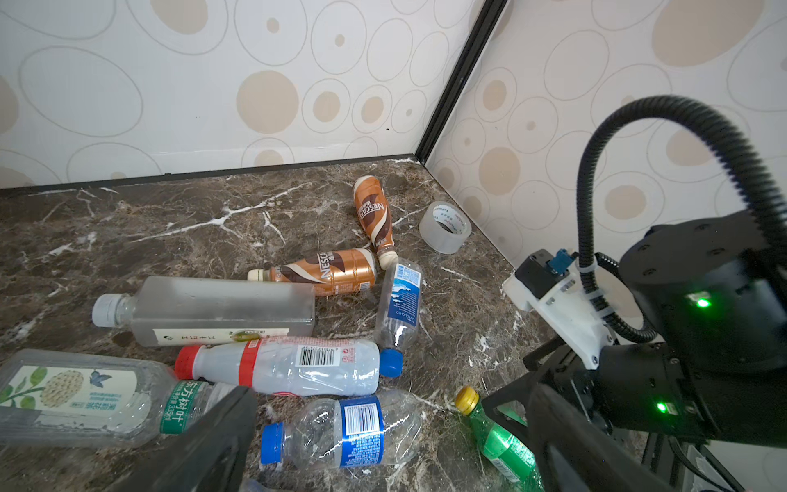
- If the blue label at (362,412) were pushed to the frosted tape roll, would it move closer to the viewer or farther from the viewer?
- Farther
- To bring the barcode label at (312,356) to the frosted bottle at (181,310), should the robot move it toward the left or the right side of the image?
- Left
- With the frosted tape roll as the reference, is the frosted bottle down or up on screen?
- Down
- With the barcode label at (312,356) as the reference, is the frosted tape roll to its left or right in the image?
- Right
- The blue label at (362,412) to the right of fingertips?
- No
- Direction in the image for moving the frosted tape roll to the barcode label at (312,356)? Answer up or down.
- Down
